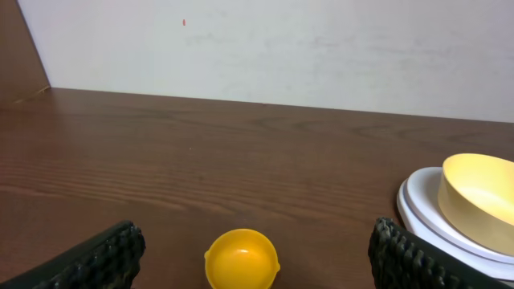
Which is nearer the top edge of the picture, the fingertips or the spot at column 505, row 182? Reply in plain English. The spot at column 505, row 182 is closer to the top edge than the fingertips.
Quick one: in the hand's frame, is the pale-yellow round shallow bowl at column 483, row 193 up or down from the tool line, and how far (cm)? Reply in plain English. The up/down offset of the pale-yellow round shallow bowl at column 483, row 193 from the tool axis, in the end effector's frame, is 11.0 cm down.
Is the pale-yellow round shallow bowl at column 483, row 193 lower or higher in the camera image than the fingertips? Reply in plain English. The pale-yellow round shallow bowl at column 483, row 193 is higher in the camera image.
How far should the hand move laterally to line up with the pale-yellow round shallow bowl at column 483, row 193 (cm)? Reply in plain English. The left/right gap between the gripper fingers and the pale-yellow round shallow bowl at column 483, row 193 measures 26.0 cm right.
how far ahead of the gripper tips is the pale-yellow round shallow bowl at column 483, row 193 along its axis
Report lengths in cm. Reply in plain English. Projected onto the approach axis, the distance from the fingertips to the pale-yellow round shallow bowl at column 483, row 193 comes to 17.3 cm.
